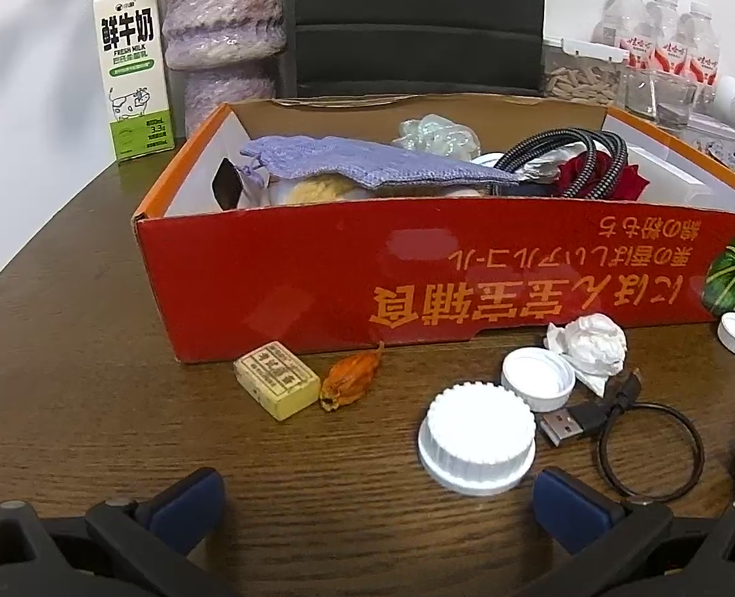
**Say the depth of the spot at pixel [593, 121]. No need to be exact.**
15 inches

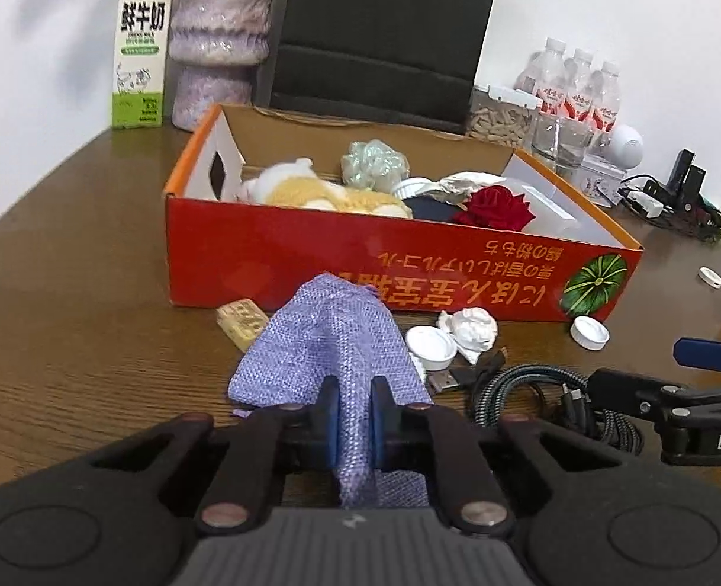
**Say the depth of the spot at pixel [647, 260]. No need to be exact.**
19 inches

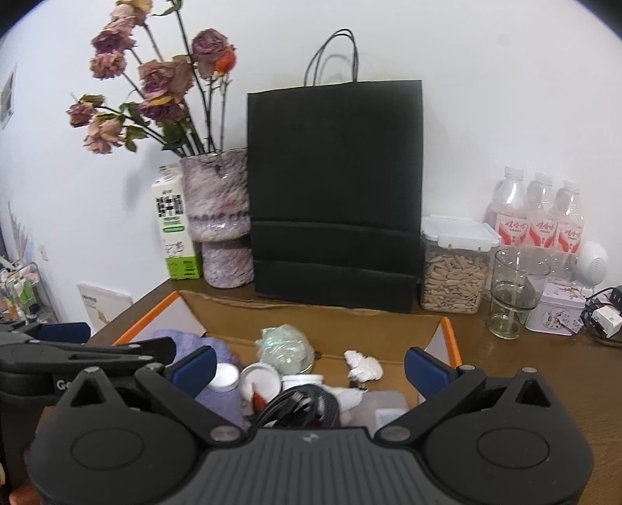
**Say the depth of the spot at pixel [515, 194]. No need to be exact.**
14 inches

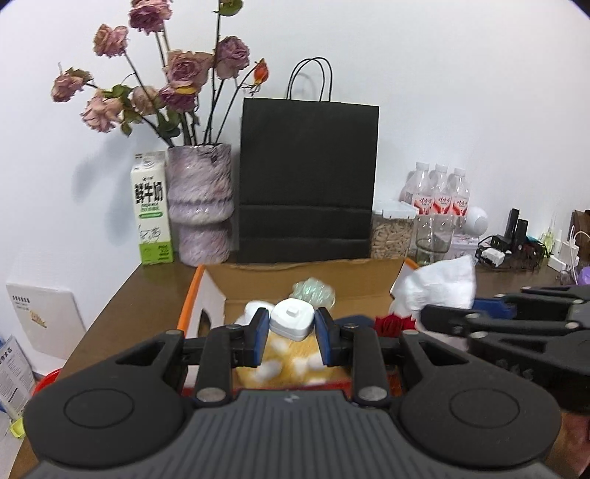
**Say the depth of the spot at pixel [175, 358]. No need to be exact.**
3 inches

